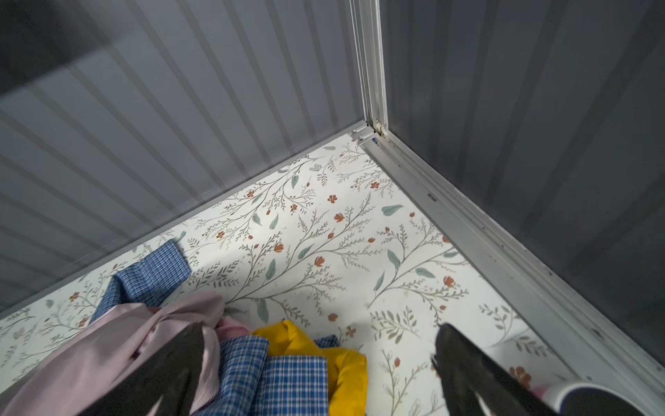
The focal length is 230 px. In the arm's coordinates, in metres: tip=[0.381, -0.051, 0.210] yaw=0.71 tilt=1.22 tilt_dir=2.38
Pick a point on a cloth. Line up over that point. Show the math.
Cloth: pixel (289, 341)
Spot straight below the gripper: (365, 385)
Error right in the picture ~ -0.066 m
Error up in the picture ~ 0.033 m
Picture right, in the arm's axes = (cos(yaw), sin(yaw)) = (cos(0.71), sin(0.71)) = (0.758, 0.652)
Picture up, in the arm's axes = (-sin(yaw), cos(yaw)) = (-0.652, 0.758)
Move = error right * picture right + error up * picture up = -0.066 * (0.758, 0.652) + 0.033 * (-0.652, 0.758) = (-0.072, -0.018) m
Goal = tip + move = (0.381, -0.051) + (-0.072, -0.018) = (0.309, -0.069) m
Length of the move = sqrt((-0.072)**2 + (-0.018)**2) = 0.074 m
Already lined up (within 0.02 m)? 0.074 >= 0.02, so no
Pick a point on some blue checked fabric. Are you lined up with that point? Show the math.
Blue checked fabric: pixel (146, 282)
Spot straight below the gripper: (365, 385)
Error right in the picture ~ -0.353 m
Error up in the picture ~ 0.151 m
Picture right, in the arm's axes = (cos(yaw), sin(yaw)) = (cos(0.71), sin(0.71)) = (0.758, 0.652)
Picture up, in the arm's axes = (-sin(yaw), cos(yaw)) = (-0.652, 0.758)
Move = error right * picture right + error up * picture up = -0.353 * (0.758, 0.652) + 0.151 * (-0.652, 0.758) = (-0.366, -0.116) m
Goal = tip + move = (0.381, -0.051) + (-0.366, -0.116) = (0.015, -0.167) m
Length of the move = sqrt((-0.366)**2 + (-0.116)**2) = 0.384 m
Lined up (within 0.02 m)? 0.384 >= 0.02, so no
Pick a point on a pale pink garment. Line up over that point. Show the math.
Pale pink garment: pixel (86, 367)
Spot straight below the gripper: (365, 385)
Error right in the picture ~ -0.217 m
Error up in the picture ~ 0.011 m
Picture right, in the arm's axes = (cos(yaw), sin(yaw)) = (cos(0.71), sin(0.71)) = (0.758, 0.652)
Picture up, in the arm's axes = (-sin(yaw), cos(yaw)) = (-0.652, 0.758)
Move = error right * picture right + error up * picture up = -0.217 * (0.758, 0.652) + 0.011 * (-0.652, 0.758) = (-0.172, -0.133) m
Goal = tip + move = (0.381, -0.051) + (-0.172, -0.133) = (0.209, -0.184) m
Length of the move = sqrt((-0.172)**2 + (-0.133)**2) = 0.217 m
Already lined up (within 0.02 m)? 0.217 >= 0.02, so no
